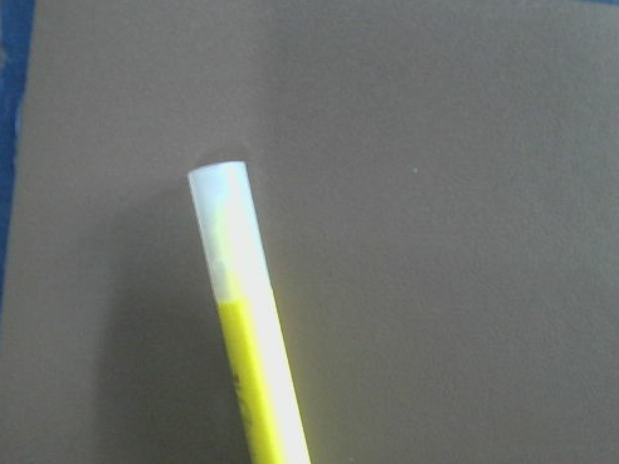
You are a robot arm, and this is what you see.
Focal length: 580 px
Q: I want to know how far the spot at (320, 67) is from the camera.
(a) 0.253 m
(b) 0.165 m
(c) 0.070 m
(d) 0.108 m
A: b
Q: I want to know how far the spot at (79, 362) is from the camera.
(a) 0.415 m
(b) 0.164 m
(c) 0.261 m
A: b
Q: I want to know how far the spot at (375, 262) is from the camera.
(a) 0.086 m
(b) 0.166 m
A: b
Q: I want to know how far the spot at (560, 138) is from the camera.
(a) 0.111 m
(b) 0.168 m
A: b
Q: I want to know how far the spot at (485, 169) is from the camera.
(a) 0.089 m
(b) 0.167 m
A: b
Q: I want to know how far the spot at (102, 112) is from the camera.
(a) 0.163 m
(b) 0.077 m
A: a
